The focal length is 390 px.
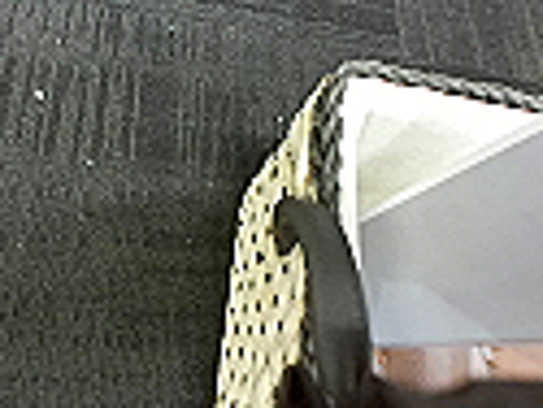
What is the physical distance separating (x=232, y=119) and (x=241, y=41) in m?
0.09

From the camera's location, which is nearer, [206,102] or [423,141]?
[423,141]

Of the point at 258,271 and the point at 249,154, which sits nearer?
the point at 258,271

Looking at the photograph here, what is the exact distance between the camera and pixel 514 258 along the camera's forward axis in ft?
0.42

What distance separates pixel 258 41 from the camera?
39.7 cm

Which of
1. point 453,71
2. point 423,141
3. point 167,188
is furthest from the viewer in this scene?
point 453,71

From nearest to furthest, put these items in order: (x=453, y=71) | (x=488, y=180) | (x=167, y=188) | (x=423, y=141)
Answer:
1. (x=488, y=180)
2. (x=423, y=141)
3. (x=167, y=188)
4. (x=453, y=71)

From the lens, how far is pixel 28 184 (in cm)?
28.6

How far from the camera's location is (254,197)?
0.925 feet

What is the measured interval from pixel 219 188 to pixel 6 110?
0.594 ft

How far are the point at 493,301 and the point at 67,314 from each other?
26.0 centimetres

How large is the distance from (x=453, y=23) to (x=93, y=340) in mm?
526

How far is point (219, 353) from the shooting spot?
0.29 m

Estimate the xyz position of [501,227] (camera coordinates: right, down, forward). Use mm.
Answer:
(76, 8, 133)

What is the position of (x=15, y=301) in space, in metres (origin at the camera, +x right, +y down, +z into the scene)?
(-0.179, 0.068, 0.258)

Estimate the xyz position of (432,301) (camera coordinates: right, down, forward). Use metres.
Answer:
(0.064, 0.039, 0.159)

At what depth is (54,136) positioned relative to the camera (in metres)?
0.30

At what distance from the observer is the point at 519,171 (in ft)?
0.42

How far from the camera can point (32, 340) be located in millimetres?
254

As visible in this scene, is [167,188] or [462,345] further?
[167,188]

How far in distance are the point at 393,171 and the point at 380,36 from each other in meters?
0.26

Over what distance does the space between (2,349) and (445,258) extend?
0.28 metres

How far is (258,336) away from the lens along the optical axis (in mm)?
220
